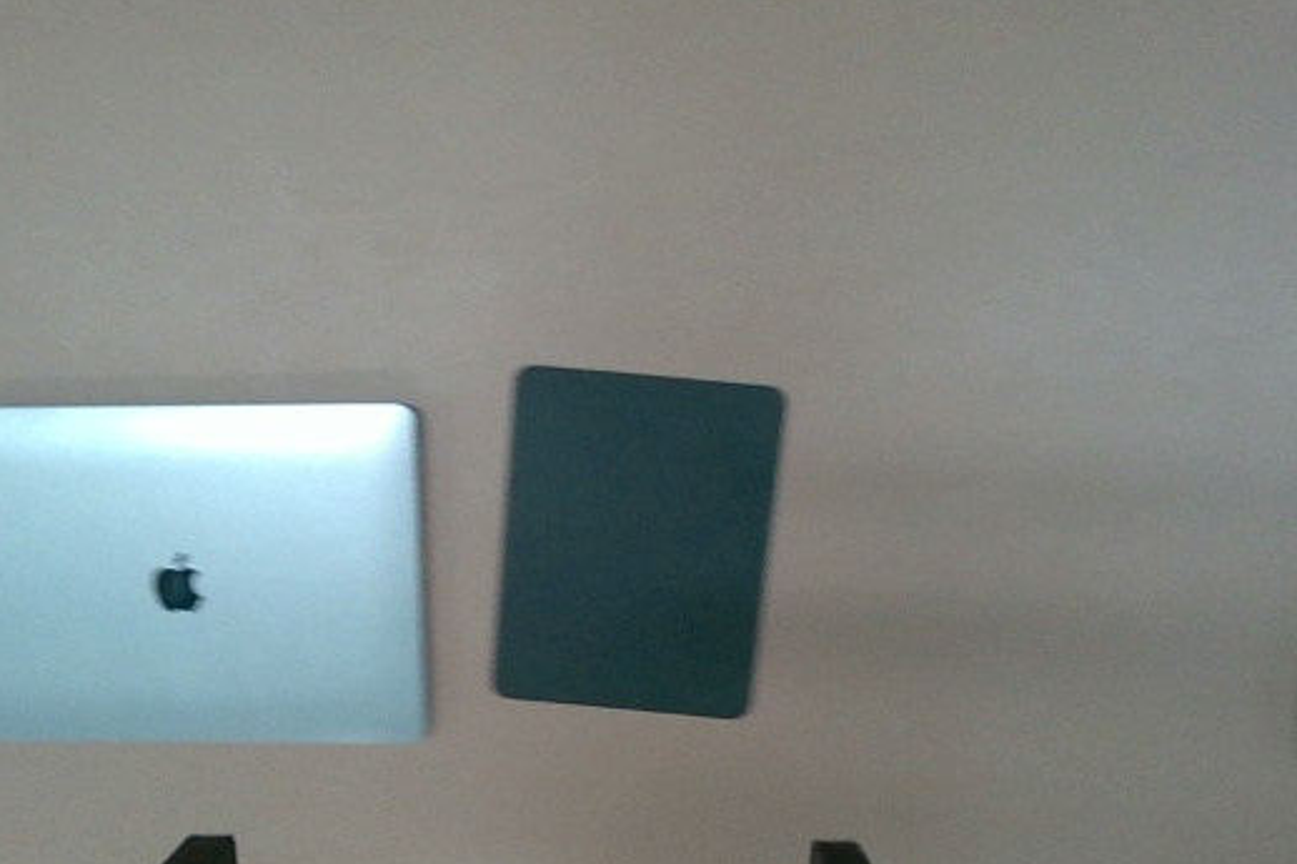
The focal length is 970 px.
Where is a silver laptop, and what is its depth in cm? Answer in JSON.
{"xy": [194, 574], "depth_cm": 59.9}
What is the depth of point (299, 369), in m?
0.587
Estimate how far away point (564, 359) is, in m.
0.583
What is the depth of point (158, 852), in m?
0.634
